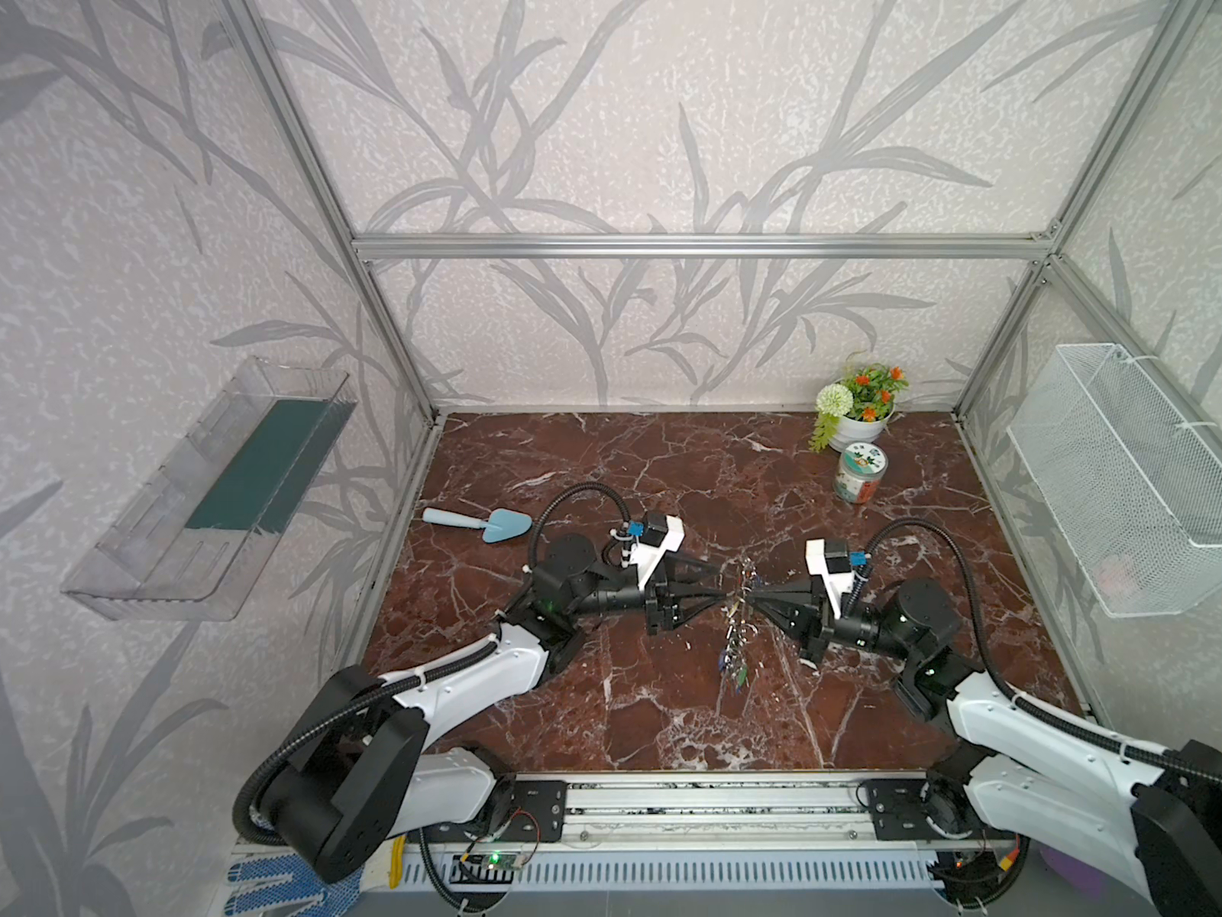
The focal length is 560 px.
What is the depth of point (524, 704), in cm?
84.7
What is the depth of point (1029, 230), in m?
0.974
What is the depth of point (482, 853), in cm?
71.9
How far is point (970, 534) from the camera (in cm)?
103.9
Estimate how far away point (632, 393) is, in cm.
125.5
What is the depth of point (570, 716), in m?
0.837
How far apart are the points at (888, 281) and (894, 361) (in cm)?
20.3
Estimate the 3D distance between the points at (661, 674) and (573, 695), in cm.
13.6
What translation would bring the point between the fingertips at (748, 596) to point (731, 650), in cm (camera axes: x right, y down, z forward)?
-1.7, 8.0, 3.6
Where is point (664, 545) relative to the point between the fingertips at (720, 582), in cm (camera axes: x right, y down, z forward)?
-7.1, -5.7, -6.3
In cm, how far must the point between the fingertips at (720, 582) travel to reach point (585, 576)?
18.3
